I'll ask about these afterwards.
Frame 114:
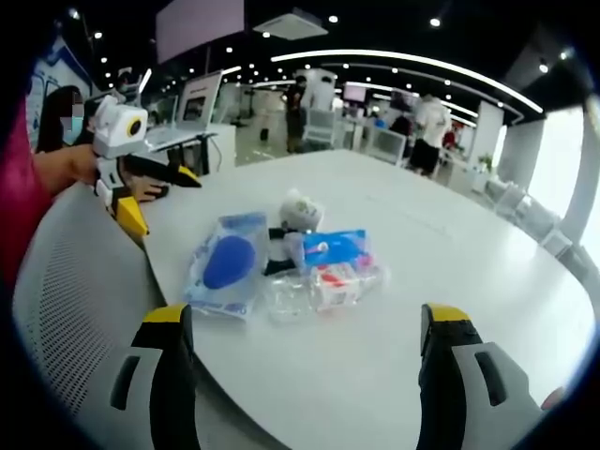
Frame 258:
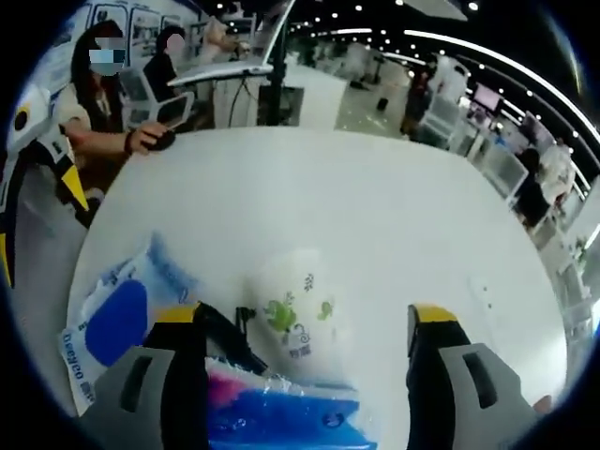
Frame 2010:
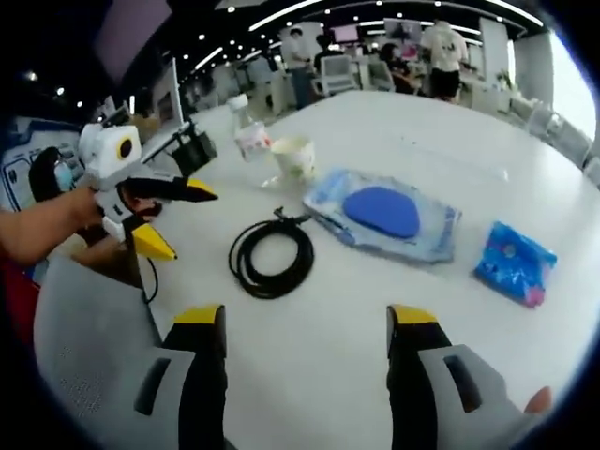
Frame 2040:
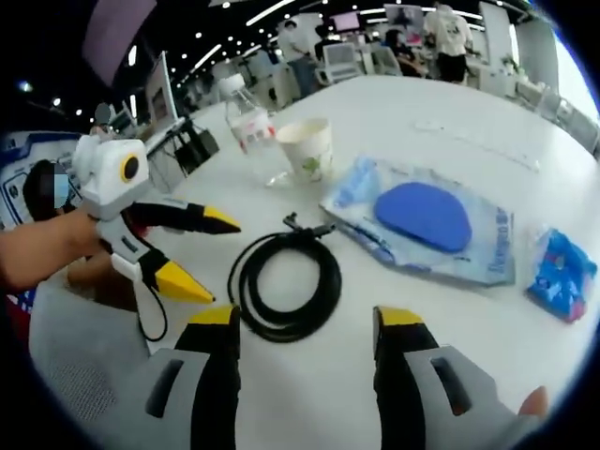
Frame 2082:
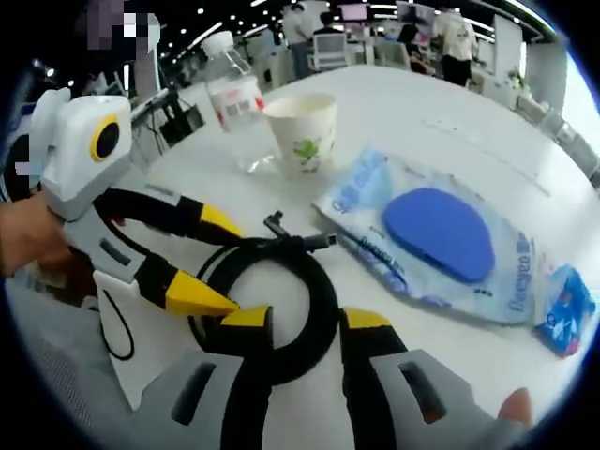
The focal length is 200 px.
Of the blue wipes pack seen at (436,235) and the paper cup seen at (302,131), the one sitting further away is the paper cup.
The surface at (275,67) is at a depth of 306 cm.
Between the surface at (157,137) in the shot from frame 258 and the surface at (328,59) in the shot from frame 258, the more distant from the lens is the surface at (328,59) in the shot from frame 258.
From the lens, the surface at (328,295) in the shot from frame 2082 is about 12 cm away.
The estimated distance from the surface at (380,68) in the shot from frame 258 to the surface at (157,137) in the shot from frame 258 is 478 cm.
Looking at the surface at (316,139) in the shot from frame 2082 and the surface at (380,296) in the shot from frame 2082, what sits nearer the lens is the surface at (380,296) in the shot from frame 2082.
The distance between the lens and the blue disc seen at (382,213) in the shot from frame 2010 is 24 cm.
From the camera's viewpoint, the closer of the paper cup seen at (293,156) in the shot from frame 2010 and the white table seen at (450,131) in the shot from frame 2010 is the paper cup.
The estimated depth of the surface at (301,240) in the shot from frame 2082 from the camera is 14 cm.
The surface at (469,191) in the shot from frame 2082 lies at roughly 15 cm from the camera.
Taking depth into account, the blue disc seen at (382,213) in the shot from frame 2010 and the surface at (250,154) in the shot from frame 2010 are 23 cm apart.
